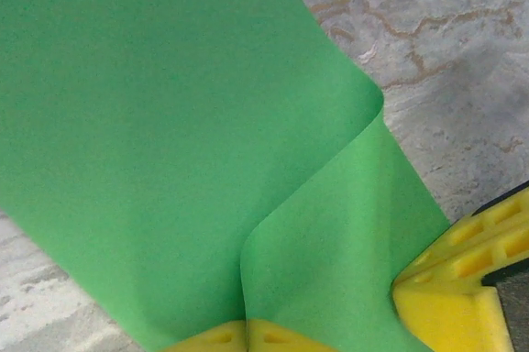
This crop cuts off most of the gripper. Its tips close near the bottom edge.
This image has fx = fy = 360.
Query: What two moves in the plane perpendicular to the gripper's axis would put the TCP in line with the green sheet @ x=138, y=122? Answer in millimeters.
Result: Left by 27 mm / up by 52 mm.
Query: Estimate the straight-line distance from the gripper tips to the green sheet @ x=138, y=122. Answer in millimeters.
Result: 62 mm.
